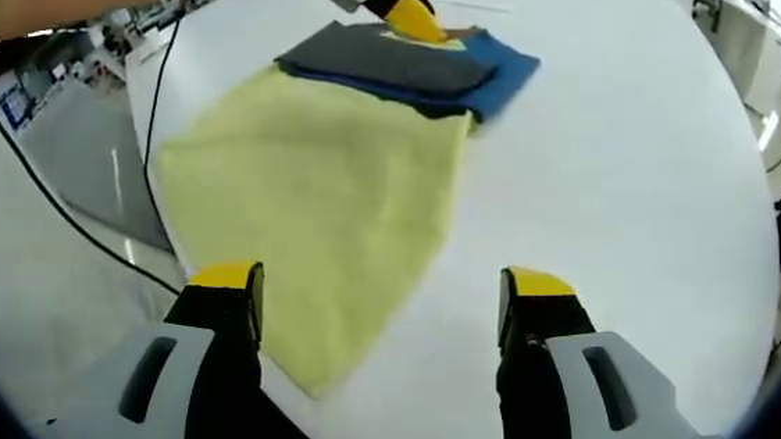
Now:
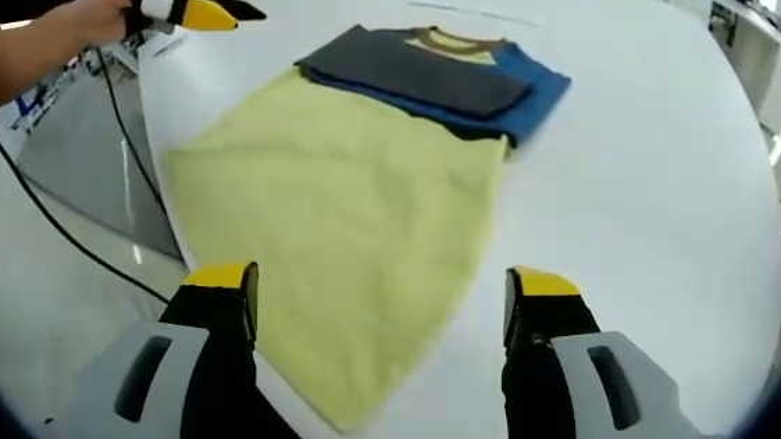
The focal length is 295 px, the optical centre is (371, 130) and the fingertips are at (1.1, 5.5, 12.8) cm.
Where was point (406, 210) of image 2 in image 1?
[375, 185]
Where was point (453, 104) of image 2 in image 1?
[421, 87]
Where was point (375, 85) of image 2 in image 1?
[349, 74]
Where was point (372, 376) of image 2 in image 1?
[342, 342]
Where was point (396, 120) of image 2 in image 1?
[368, 104]
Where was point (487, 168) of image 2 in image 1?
[452, 143]
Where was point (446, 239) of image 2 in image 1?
[413, 210]
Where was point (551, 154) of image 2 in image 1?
[517, 129]
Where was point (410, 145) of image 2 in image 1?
[380, 126]
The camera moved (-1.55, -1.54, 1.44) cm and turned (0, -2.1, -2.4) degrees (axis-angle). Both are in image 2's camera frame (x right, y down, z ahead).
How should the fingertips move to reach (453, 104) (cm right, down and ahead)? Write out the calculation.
In image 1: (421, 87)
Lens distortion: too large to triangulate
Estimated depth ≈ 27.6 cm
Right of the camera ≈ 7.9 cm
Down from the camera ≈ -2.5 cm
Offset = (right, down, depth) - fingertips = (7.9, -2.5, 27.6) - (1.1, 5.5, 12.8) = (6.8, -8.0, 14.8) cm
Between the fingers? no
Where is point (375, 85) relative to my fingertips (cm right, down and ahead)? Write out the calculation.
In image 1: (349, 74)
Lens distortion: small
With the camera's turn undone = (349, 74) rotated by (0, 2.1, 2.4) degrees = (362, 73)
Shift in x = 362 - 375 = -13 px
Pixels from centre = 362 - 371 = -9 px
Depth = (focal length * move right - pixels from centre * move ahead) / shift = (295 * (-1.55) - (-9) * 1.44) / (-13) = (-457.25 - (-12.96)) / (-13) = -444.29 / (-13) = 34.2 cm
Right of the camera = (x - centre x) * depth / focal length = (375 - 371) * 34.2 / 295 = 0.5 cm
Down from the camera = (y - centre y) * depth / focal length = (85 - 130) * 34.2 / 295 = -5.2 cm
Offset = (right, down, depth) - fingertips = (0.5, -5.2, 34.2) - (1.1, 5.5, 12.8) = (-0.6, -10.7, 21.4) cm
Between the fingers? no
